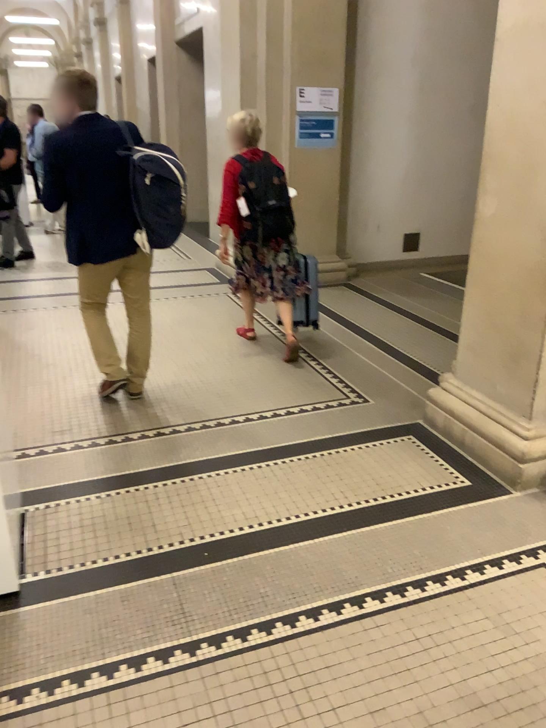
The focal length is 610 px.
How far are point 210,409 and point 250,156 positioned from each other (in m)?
1.65

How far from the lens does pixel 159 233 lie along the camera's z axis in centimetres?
308

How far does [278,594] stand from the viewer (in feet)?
6.72

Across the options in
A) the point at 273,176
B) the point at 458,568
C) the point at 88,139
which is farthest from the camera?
the point at 273,176

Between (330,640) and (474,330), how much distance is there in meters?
1.62

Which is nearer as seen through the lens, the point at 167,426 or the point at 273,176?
the point at 167,426

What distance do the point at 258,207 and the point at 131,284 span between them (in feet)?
3.22

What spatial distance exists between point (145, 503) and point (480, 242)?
1.89m

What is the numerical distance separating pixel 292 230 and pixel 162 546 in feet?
9.17

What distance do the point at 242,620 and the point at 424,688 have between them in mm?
582

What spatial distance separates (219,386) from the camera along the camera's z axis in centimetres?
366

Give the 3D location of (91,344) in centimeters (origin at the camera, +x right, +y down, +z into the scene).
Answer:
(-102, -10, 339)

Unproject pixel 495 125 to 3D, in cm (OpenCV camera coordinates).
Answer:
(94, -101, 260)

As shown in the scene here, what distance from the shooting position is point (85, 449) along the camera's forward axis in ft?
9.71

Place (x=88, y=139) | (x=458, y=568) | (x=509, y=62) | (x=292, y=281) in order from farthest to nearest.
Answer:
(x=292, y=281)
(x=88, y=139)
(x=509, y=62)
(x=458, y=568)

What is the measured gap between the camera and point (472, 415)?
2908mm

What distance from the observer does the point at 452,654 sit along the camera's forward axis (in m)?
1.81

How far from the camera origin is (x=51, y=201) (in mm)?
2998

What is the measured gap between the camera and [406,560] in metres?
2.22

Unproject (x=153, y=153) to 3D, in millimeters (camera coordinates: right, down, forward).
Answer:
(-581, -1004, 2924)

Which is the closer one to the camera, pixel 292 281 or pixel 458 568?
pixel 458 568

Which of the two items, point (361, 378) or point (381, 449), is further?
point (361, 378)

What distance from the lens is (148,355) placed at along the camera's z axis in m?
3.51
